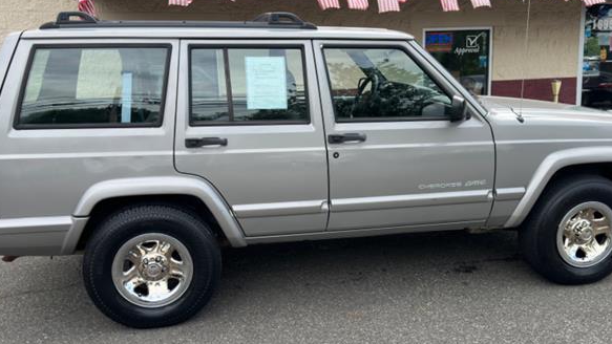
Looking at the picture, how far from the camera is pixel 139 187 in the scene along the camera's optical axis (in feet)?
11.4

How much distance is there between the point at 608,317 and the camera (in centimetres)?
367

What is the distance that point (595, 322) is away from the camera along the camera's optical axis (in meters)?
3.61

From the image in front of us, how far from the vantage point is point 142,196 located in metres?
3.61

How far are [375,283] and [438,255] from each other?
0.81 metres

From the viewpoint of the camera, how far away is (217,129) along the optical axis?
11.9 ft

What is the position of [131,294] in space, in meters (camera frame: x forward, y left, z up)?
(3.63, 1.10, -0.78)

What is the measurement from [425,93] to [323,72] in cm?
74

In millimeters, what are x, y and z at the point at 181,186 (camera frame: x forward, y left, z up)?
(3536, 768, -88)

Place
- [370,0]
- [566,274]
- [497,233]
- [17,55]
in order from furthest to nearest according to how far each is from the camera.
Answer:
[370,0] → [497,233] → [566,274] → [17,55]

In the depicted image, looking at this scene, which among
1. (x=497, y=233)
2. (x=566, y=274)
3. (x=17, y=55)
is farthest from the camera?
(x=497, y=233)

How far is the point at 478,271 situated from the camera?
176 inches

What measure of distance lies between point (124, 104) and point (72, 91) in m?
0.31

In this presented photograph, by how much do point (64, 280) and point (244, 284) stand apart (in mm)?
1432

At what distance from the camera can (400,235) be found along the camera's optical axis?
17.5 feet

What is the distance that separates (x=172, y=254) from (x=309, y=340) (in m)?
1.03

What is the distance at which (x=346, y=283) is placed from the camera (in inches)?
170

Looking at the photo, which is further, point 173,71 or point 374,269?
point 374,269

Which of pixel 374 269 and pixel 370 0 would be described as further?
pixel 370 0

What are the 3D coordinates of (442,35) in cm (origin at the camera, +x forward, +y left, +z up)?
(993, -235, 236)

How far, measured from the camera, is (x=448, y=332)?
353 centimetres

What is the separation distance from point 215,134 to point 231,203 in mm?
453
